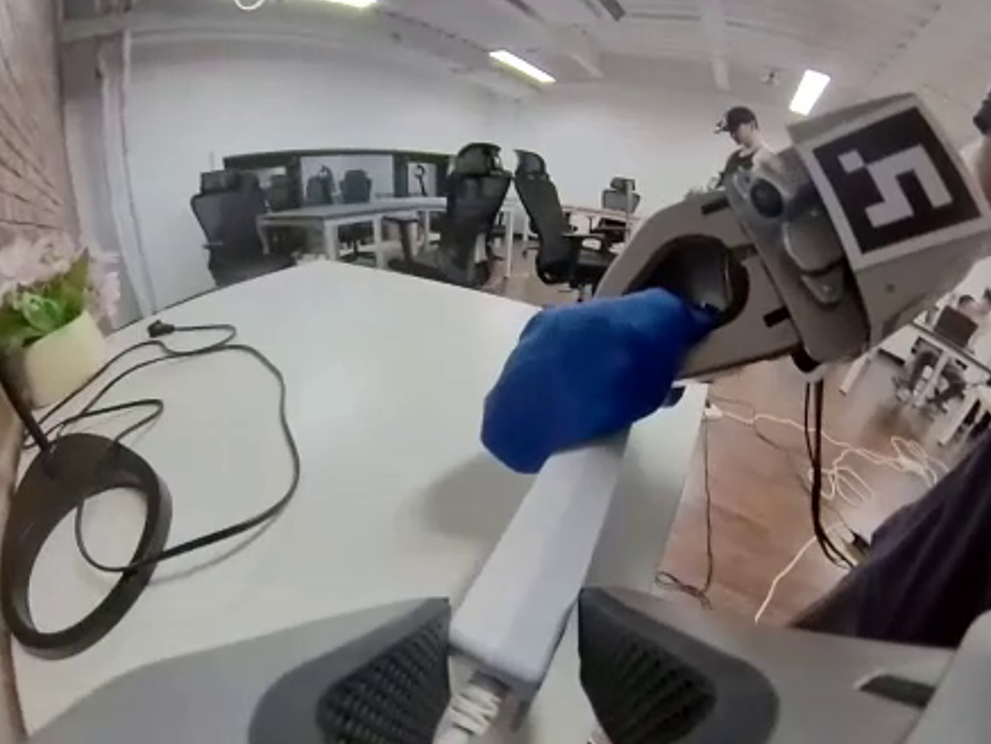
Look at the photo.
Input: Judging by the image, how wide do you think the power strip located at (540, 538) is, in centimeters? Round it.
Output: 3
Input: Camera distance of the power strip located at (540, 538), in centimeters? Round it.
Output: 11
